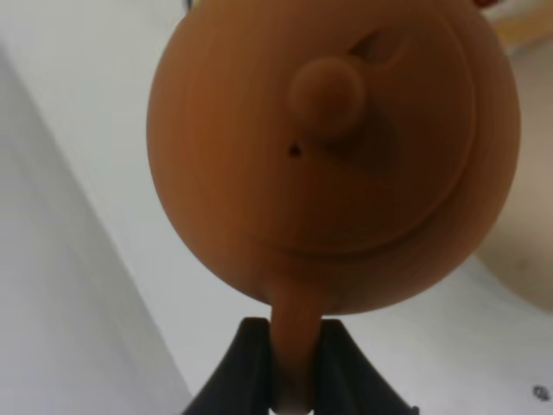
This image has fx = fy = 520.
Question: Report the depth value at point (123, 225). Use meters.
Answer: 0.388 m

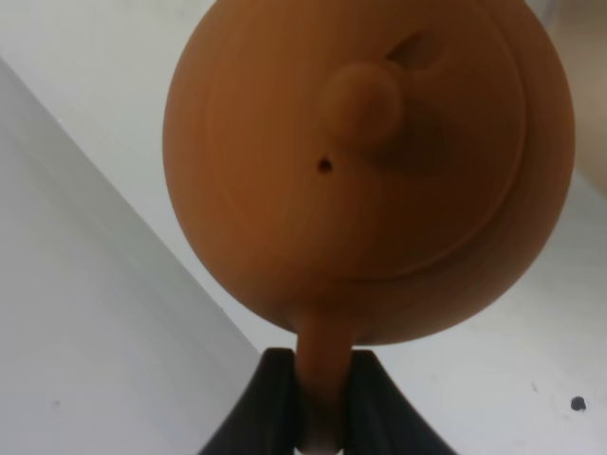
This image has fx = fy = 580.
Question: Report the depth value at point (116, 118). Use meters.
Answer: 0.360 m

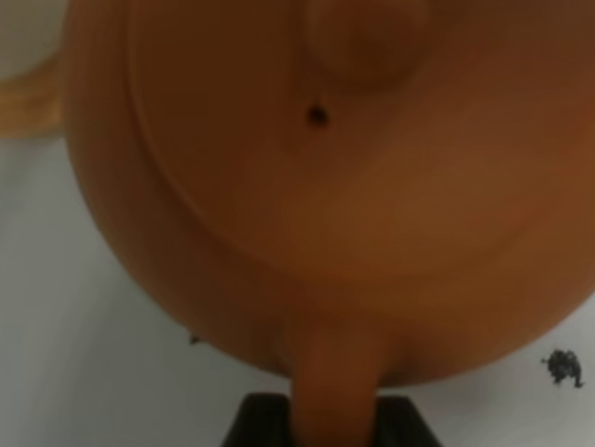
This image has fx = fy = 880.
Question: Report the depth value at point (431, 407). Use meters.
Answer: 0.175 m

